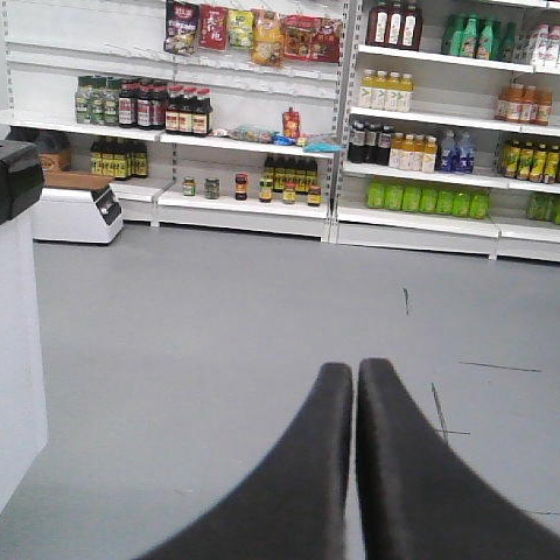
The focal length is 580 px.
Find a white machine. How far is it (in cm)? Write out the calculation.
Location: (79, 215)
Edges: (76, 242), (79, 186)
Size in the image = √((79 - 76)² + (242 - 186)²) = 56 px
Physical size ≈ 26.0 cm
Distance from the camera = focal length × physical size / size in the image = 580 × 26.0 / 56 = 269.3 cm
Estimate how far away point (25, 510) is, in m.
1.23
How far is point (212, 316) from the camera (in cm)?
213.7
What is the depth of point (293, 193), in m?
3.12
